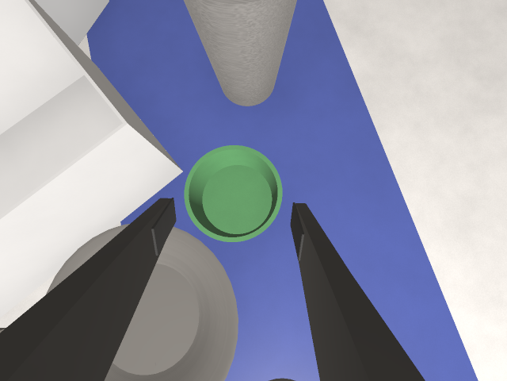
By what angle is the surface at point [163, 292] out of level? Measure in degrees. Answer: 0
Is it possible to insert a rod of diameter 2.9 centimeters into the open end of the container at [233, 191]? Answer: Yep
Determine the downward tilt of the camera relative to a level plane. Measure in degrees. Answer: 79
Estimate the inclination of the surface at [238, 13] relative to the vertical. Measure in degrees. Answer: 6
